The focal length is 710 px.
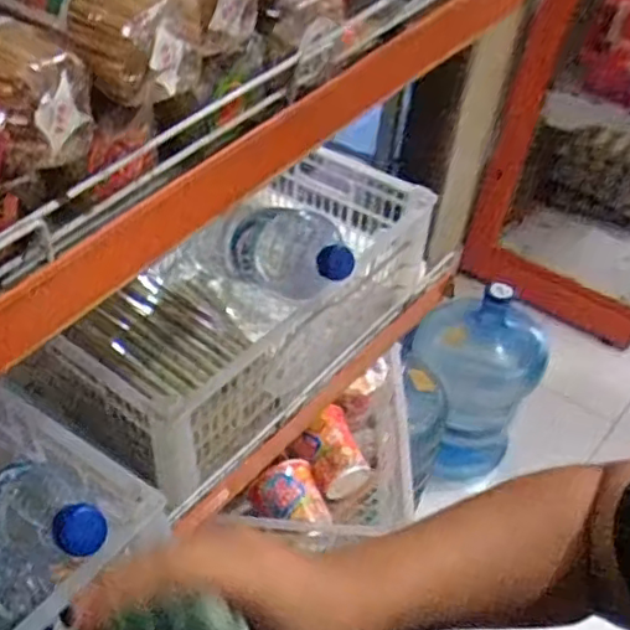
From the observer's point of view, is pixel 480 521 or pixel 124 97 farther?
pixel 480 521

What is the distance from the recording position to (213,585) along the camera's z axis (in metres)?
0.280

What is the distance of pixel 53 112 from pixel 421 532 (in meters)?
0.291

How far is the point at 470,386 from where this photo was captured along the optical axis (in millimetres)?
1449

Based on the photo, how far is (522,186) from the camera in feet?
6.822

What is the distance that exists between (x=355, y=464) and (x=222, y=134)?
0.678 metres

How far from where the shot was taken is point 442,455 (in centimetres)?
156.9

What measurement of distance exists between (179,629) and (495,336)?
49.76 inches

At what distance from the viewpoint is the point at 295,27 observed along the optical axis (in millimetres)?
465

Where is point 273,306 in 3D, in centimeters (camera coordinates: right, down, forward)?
(-5.0, -0.8, 84.5)

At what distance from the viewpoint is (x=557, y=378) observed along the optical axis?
1815 mm

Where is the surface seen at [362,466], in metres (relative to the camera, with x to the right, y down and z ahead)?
(0.068, 0.220, 1.024)

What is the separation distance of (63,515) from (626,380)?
175.9cm

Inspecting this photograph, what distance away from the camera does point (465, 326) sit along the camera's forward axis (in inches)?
56.63

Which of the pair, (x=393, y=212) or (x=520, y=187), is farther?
(x=520, y=187)

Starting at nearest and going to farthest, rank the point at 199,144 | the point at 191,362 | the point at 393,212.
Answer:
the point at 199,144, the point at 191,362, the point at 393,212

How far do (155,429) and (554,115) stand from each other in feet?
4.820

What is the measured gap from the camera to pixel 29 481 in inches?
17.85

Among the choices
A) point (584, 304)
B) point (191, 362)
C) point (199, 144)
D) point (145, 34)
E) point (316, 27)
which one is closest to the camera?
point (145, 34)

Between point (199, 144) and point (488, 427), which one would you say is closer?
point (199, 144)

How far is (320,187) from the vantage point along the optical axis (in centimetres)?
87.2

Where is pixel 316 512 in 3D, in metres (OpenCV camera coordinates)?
(0.003, 0.272, 0.963)

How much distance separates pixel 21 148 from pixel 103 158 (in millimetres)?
71
